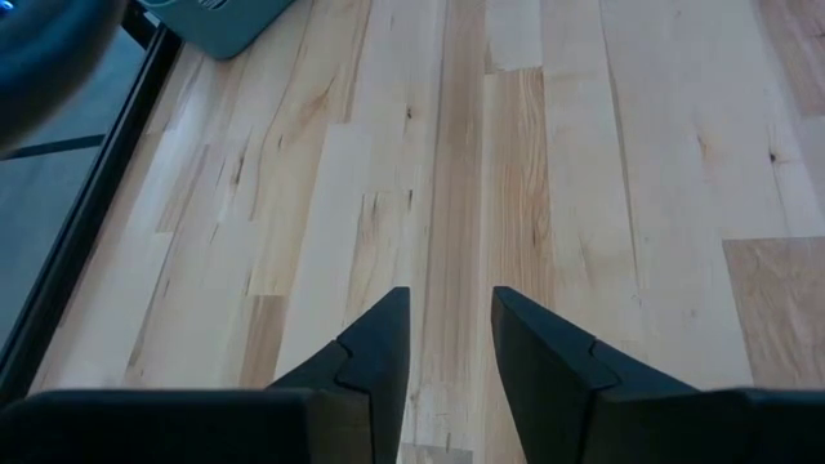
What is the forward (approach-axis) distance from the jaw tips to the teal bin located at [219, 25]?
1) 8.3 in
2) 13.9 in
2
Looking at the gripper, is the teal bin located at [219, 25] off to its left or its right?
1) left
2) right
1
